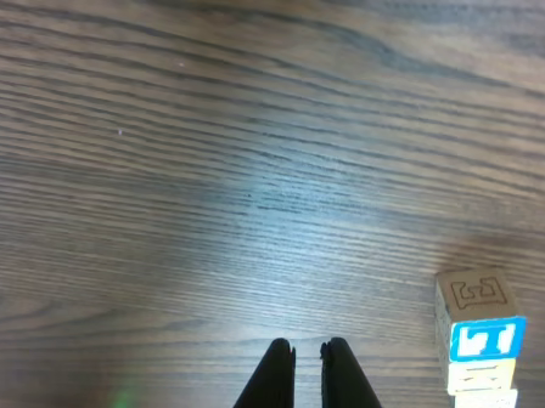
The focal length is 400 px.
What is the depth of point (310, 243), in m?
0.181
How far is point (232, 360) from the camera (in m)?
0.241
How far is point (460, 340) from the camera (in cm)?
17.1
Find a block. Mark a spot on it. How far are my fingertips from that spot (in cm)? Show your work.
Where the fingertips would meet: at (299, 359), depth ≈ 9.5 cm
Block: at (481, 322), depth ≈ 16.4 cm
Forward = object depth - fingertip depth = 16.4 - 9.5 = 6.9 cm
Right of the fingertips ≈ 7.5 cm
Down from the fingertips ≈ 0.9 cm
Total distance = sqrt(forward^2 + right^2 + down^2) = sqrt(6.9^2 + 7.5^2 + 0.9^2) = 10.2 cm
